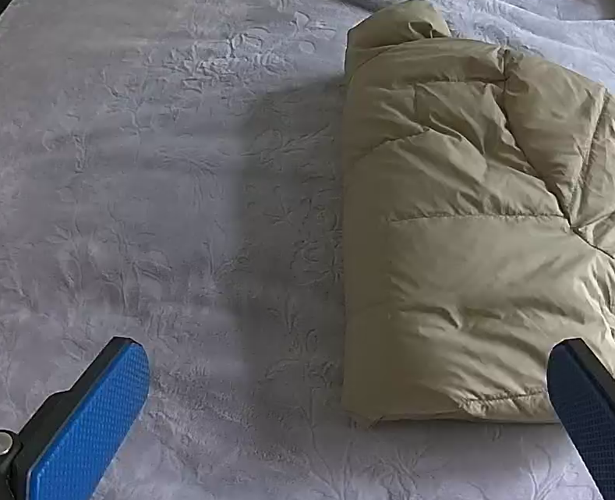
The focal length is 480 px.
<question>Measure the tan quilted puffer jacket at (x=498, y=232) to pixel (x=556, y=144), straight line. (Unit: meters) Answer in JSON.</question>
<answer>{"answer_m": 0.089}</answer>
<question>Measure pixel (x=263, y=272) to pixel (x=90, y=329), straight line. (Unit: meters) Answer in JSON.</question>
<answer>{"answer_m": 0.173}</answer>
<question>Measure pixel (x=555, y=79) to pixel (x=21, y=171), straight line. (Unit: meters) Answer in JSON.</question>
<answer>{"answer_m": 0.588}</answer>
